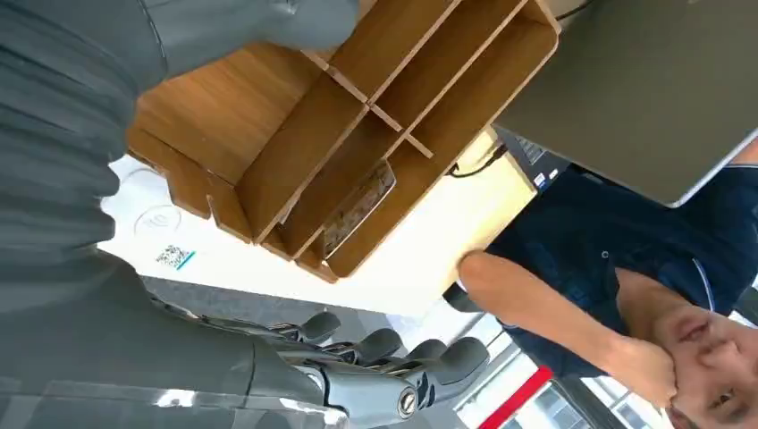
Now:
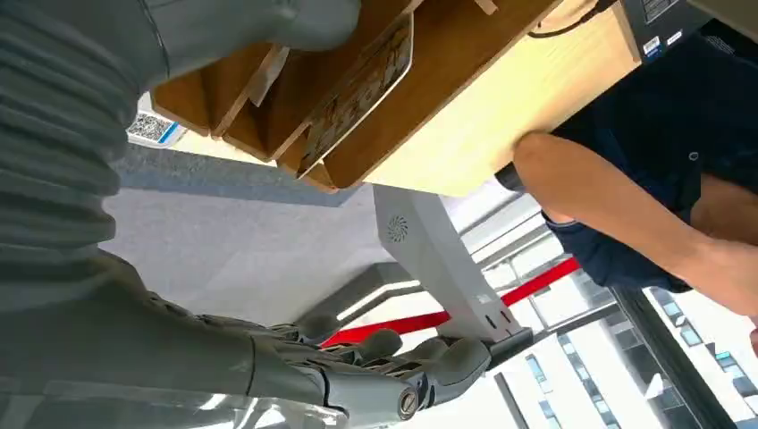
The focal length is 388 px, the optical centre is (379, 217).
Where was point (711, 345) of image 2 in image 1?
out of view
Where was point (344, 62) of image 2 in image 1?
[345, 189]
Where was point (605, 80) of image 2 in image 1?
[515, 207]
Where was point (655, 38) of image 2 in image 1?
[540, 174]
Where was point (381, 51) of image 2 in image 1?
[370, 180]
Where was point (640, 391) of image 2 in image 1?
out of view
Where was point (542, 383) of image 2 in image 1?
out of view
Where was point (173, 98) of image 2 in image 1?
[229, 219]
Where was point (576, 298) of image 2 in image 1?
out of view
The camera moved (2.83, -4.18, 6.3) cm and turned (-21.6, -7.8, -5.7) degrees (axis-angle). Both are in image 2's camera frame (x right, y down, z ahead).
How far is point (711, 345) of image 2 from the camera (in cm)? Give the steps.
Same point in image 1: out of view, so can't triangulate
Depth by eye ~ 279.8 cm
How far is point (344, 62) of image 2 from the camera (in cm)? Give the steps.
Same point in image 1: (345, 189)
Lens distortion: small
With the camera's turn undone = (345, 189) rotated by (21.6, 7.8, 5.7) degrees = (409, 29)
Disparity in x = 409 - 344 = 65 px
Pixels from centre = 409 - 379 = 30 px
Depth = (focal length * move right - pixels from centre * move ahead) / disparity = (388 * 2.83 - 30 * 6.3) / 65 = (1098.04 - 189) / 65 = 909.04 / 65 = 14.0 cm
